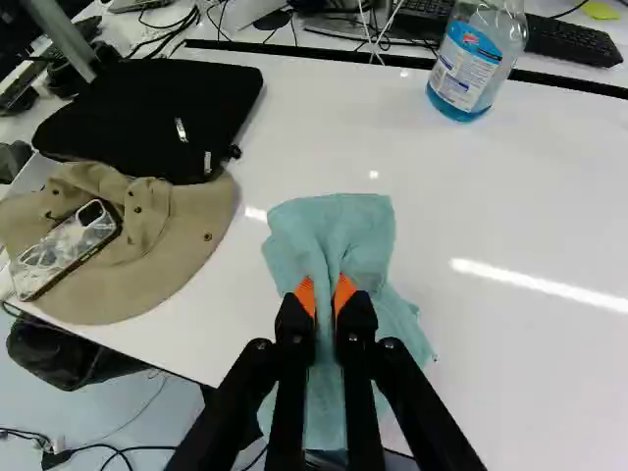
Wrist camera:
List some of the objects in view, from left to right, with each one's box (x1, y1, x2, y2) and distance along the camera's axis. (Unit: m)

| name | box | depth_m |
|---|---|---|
| beige hat | [0, 162, 236, 325] | 0.332 |
| black bag | [32, 59, 263, 184] | 0.358 |

